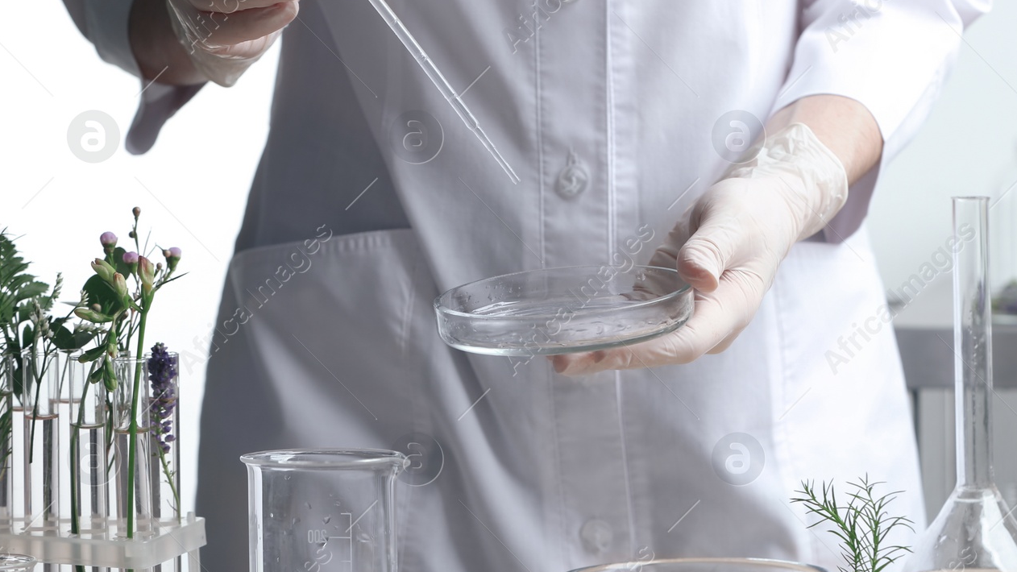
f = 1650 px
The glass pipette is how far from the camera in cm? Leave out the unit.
73.9
